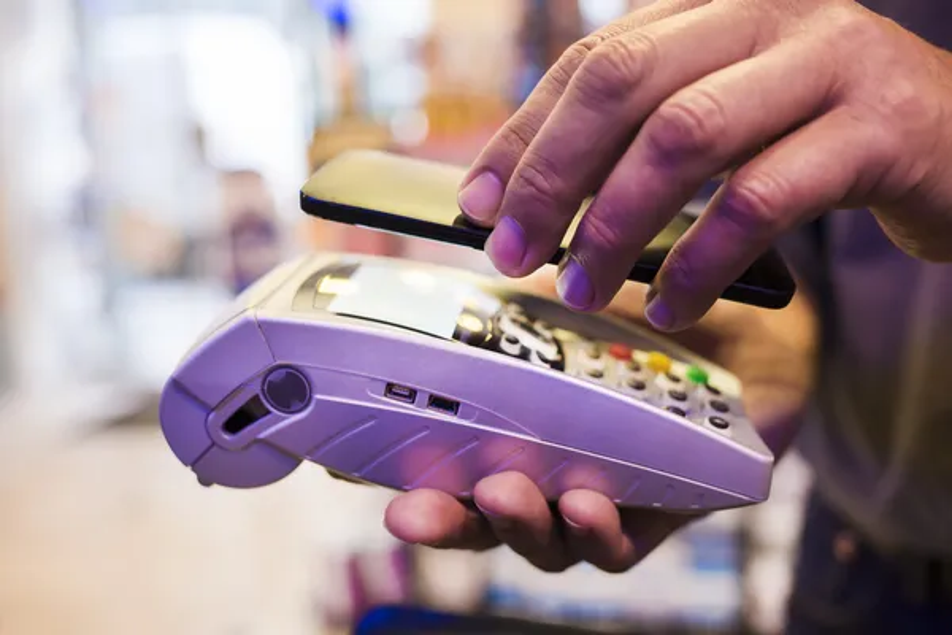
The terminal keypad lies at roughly 0.39 m from the camera.
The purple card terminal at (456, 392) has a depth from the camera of 0.36 m.
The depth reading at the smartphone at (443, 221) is 0.35 m.
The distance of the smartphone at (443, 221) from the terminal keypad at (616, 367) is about 0.07 m.
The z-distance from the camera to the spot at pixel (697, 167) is 0.31 m.
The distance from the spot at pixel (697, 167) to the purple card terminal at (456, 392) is 0.10 m.
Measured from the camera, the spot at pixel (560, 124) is 0.32 m away.
